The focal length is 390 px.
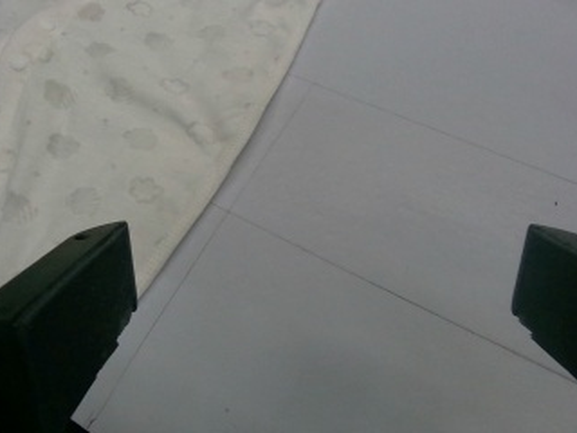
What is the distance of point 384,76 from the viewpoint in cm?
22.5

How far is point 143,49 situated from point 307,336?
19.2 centimetres

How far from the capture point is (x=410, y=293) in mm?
173

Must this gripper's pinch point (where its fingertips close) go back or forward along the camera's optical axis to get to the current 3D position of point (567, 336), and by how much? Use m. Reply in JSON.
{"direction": "back", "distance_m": 0.034}

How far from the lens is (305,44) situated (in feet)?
0.778

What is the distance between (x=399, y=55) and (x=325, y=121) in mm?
66

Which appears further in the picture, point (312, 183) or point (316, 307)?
point (312, 183)

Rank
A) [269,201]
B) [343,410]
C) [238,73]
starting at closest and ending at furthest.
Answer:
[343,410] → [269,201] → [238,73]

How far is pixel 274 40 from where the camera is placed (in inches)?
9.27

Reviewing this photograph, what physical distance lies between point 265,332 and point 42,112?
0.171 m

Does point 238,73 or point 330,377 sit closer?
point 330,377

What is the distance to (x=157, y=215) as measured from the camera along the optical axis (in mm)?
189

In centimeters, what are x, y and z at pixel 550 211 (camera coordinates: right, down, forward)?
(12.5, -0.2, 18.7)

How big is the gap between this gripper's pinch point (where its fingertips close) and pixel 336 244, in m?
0.073

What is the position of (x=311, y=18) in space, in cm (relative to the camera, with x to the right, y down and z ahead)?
(1.4, -12.3, 24.3)

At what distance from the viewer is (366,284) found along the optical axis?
0.175 m

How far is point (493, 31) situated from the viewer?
0.777ft

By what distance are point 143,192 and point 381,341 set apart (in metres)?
0.132

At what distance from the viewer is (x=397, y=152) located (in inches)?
8.01

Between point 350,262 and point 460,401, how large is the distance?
0.070m

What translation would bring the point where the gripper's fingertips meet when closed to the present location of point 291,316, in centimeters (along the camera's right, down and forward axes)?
(-0.7, 3.7, 5.8)

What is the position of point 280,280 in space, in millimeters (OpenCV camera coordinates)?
(-4, 29, 177)

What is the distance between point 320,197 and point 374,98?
2.73 inches

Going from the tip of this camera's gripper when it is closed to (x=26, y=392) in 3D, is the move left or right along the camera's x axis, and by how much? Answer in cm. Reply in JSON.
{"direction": "left", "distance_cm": 4.7}

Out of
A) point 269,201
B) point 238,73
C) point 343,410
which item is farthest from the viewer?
point 238,73

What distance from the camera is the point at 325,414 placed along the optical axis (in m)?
0.154

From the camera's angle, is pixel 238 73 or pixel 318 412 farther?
pixel 238 73
